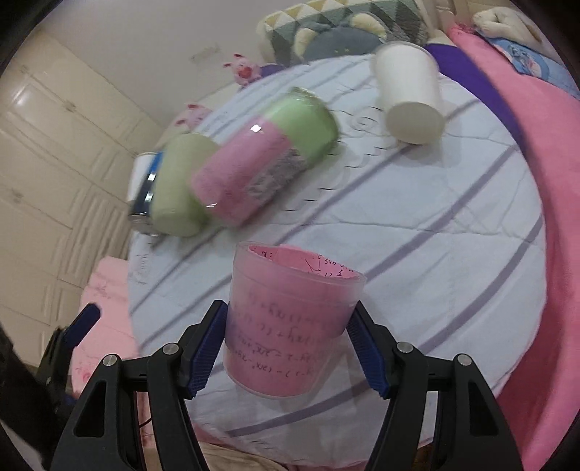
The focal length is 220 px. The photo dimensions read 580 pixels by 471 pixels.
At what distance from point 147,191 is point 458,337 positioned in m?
0.34

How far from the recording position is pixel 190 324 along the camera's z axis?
0.20 m

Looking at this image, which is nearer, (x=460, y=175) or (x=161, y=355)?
(x=161, y=355)

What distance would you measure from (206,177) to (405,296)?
0.551 feet

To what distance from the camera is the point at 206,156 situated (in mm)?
216

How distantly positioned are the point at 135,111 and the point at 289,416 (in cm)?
219.7

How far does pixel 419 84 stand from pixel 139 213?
0.32 meters

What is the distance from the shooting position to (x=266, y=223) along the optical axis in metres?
0.20

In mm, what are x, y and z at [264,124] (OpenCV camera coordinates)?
(-17, -97, 156)

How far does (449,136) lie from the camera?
0.459 feet

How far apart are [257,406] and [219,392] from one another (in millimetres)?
39

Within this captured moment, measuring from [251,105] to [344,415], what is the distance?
1.320 feet

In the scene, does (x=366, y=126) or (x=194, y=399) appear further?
(x=366, y=126)

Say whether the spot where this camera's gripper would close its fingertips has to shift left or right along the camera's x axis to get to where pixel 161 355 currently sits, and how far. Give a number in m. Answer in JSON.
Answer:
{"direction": "left", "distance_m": 0.048}

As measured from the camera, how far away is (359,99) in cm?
20.6

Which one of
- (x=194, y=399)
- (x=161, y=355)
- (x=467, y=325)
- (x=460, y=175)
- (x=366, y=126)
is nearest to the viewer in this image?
(x=161, y=355)

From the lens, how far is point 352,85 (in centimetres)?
22.2

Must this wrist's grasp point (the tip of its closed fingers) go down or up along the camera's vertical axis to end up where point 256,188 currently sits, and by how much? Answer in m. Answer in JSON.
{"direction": "up", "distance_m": 0.081}

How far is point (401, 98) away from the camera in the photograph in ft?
0.40

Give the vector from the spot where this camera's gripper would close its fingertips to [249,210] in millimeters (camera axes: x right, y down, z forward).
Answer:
(-29, -66, 42)

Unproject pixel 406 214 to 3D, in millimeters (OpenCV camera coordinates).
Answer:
(85, -23, 140)

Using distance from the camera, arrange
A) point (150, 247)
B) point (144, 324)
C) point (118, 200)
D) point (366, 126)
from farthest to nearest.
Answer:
1. point (118, 200)
2. point (150, 247)
3. point (144, 324)
4. point (366, 126)

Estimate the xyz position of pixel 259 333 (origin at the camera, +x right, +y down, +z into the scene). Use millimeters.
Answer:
(-11, 35, 87)

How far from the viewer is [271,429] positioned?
12.3cm

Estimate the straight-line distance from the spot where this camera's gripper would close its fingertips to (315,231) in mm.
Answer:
68

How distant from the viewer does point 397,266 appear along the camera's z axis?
0.430 feet
